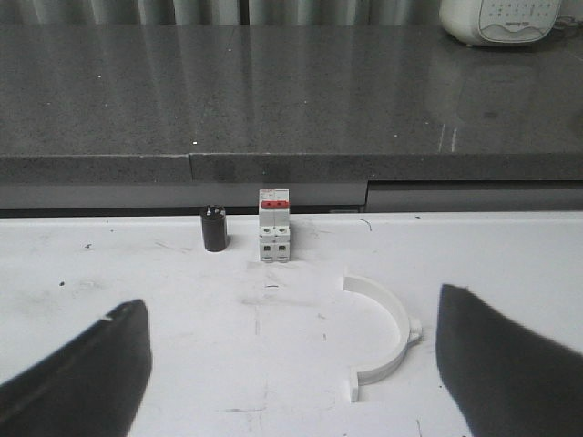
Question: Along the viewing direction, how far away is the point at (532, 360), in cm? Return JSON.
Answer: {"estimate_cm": 8.0}

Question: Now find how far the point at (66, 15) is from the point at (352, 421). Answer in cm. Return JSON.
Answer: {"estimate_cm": 108.6}

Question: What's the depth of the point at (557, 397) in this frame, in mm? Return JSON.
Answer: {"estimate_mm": 70}

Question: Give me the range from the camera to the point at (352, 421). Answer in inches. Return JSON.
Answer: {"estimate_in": 14.8}

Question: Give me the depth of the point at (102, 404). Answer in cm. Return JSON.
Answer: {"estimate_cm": 9.0}

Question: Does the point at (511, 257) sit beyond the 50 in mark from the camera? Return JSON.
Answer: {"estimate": false}

